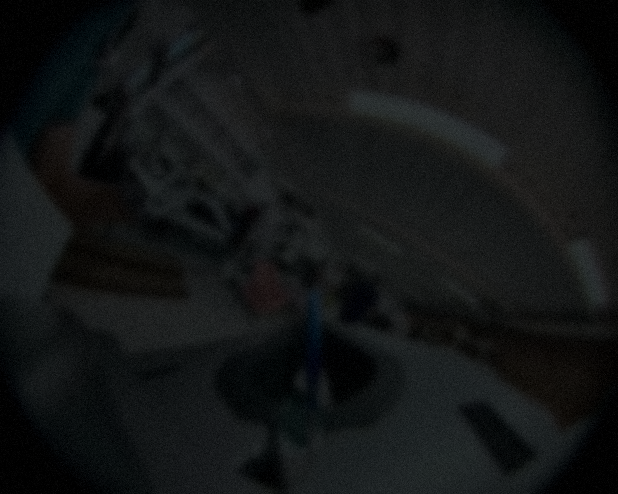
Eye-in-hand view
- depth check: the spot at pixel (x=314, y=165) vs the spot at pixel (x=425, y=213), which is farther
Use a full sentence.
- Of the pair the spot at pixel (x=314, y=165) and the spot at pixel (x=425, y=213), the one farther out is the spot at pixel (x=314, y=165).
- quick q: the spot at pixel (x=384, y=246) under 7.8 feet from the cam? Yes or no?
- no
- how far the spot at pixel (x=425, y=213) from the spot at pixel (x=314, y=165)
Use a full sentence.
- The distance from the spot at pixel (x=425, y=213) to the spot at pixel (x=314, y=165) is 7.9 feet.
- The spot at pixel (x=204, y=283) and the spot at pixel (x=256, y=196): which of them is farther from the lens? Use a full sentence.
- Of the spot at pixel (x=204, y=283) and the spot at pixel (x=256, y=196), the one farther from the camera is the spot at pixel (x=256, y=196).
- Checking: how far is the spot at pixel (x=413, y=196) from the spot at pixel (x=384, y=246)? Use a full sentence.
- Measured in 3D, the distance from the spot at pixel (x=413, y=196) to the spot at pixel (x=384, y=246) is 8.9 feet.
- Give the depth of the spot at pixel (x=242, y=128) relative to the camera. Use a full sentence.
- The estimated depth of the spot at pixel (x=242, y=128) from the camera is 20.4 feet.
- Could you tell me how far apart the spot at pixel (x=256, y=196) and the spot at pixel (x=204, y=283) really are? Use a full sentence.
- The direct distance between the spot at pixel (x=256, y=196) and the spot at pixel (x=204, y=283) works out to 23.5 feet.
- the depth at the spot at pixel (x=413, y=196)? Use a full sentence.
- Looking through the camera, the spot at pixel (x=413, y=196) is about 6.5 feet away.
